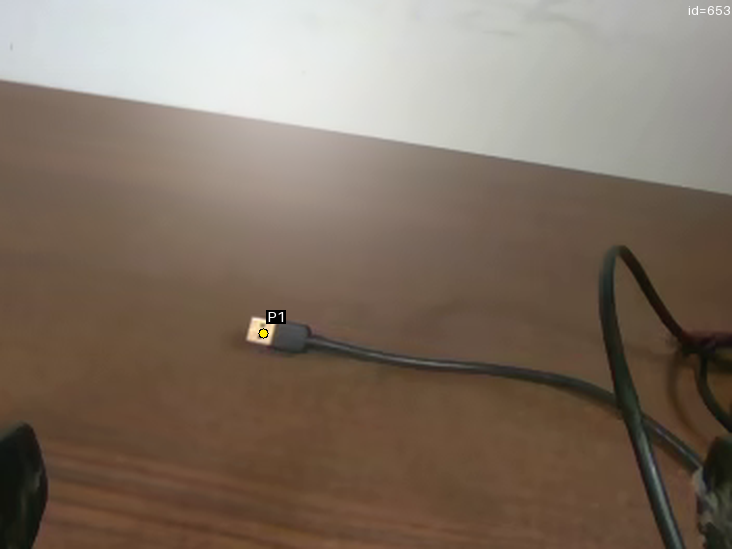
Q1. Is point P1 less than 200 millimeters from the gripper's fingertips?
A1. no

